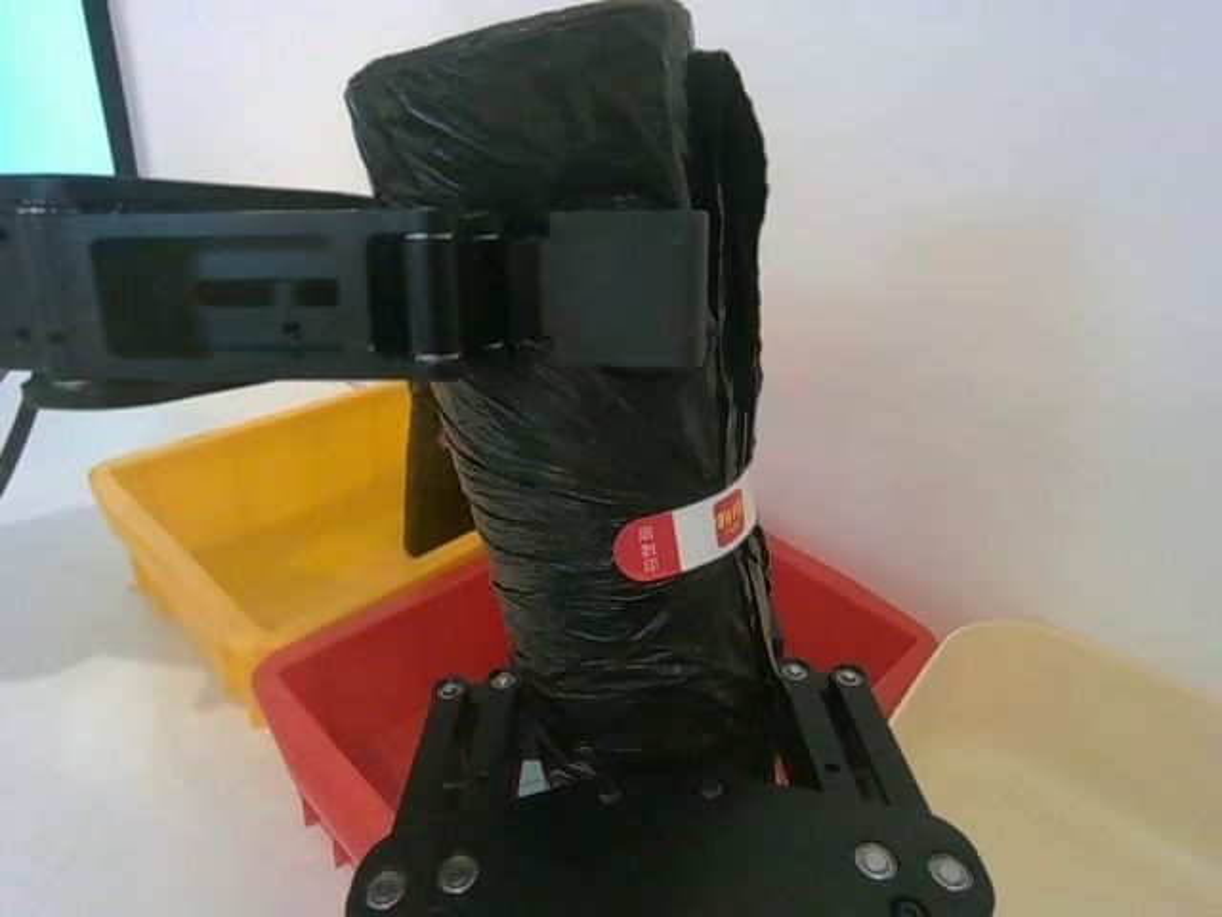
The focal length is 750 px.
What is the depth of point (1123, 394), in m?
0.30
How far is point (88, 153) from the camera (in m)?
0.81
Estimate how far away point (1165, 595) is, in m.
0.32
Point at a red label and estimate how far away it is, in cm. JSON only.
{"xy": [728, 511], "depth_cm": 12.1}
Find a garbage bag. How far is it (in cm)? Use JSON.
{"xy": [587, 106], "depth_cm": 8.9}
